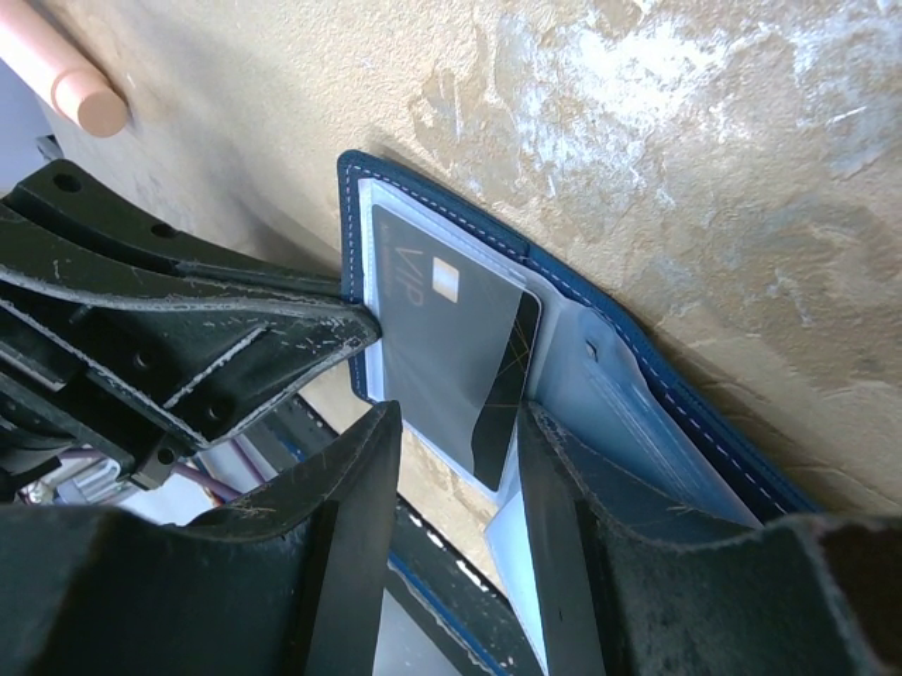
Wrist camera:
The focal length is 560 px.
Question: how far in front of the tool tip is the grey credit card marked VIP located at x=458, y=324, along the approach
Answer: 1.7 centimetres.

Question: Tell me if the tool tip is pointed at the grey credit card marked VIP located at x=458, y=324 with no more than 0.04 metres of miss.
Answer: Yep.

